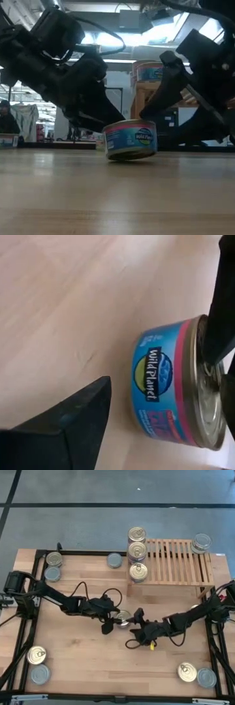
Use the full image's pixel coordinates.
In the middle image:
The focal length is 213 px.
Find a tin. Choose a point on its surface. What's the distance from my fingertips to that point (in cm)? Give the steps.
Where the fingertips would meet: pixel (161, 388), depth ≈ 10.9 cm
Tin: pixel (181, 382), depth ≈ 12.2 cm
Forward = object depth − fingertip depth = 12.2 − 10.9 = 1.3 cm
Right of the fingertips ≈ 1.3 cm
Down from the fingertips ≈ -0.1 cm
Total distance = √(forward² + right² + down²) = √(1.3² + 1.3² + (-0.1)²) = 1.8 cm
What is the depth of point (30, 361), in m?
0.11
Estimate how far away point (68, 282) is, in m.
0.14
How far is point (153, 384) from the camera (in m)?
0.13
